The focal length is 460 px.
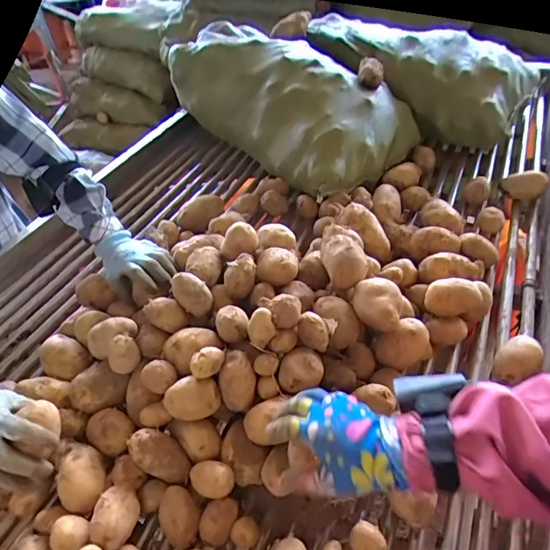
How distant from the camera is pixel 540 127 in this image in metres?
1.39

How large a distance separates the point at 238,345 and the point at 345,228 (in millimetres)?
302

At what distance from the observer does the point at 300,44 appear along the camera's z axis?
3.802 ft

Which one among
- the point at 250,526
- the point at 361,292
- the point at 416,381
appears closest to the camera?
the point at 416,381

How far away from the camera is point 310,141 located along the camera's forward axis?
103.2 cm

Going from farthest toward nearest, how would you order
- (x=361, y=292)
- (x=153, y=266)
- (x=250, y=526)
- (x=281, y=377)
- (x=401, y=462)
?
(x=153, y=266)
(x=361, y=292)
(x=281, y=377)
(x=250, y=526)
(x=401, y=462)

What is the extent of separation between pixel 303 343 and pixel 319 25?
1.10 metres

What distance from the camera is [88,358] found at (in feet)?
2.31

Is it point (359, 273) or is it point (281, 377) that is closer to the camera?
point (281, 377)

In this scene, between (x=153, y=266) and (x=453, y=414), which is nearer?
(x=453, y=414)

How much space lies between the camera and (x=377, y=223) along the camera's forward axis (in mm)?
868

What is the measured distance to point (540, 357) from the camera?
2.120 ft

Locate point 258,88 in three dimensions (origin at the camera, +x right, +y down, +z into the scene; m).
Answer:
(-0.043, -0.484, 1.181)

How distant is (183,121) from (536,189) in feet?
3.07

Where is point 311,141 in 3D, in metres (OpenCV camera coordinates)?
(0.083, -0.301, 1.028)

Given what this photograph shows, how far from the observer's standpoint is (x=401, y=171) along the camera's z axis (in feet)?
3.37

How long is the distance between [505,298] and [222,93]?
0.87 metres

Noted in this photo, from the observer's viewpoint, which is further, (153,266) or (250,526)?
(153,266)

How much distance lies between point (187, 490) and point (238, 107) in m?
0.98

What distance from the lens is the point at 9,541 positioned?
0.54m

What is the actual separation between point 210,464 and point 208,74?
1011 millimetres

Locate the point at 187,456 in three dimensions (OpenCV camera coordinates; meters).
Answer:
(-0.110, 0.230, 0.575)

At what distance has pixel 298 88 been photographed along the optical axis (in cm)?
111.3
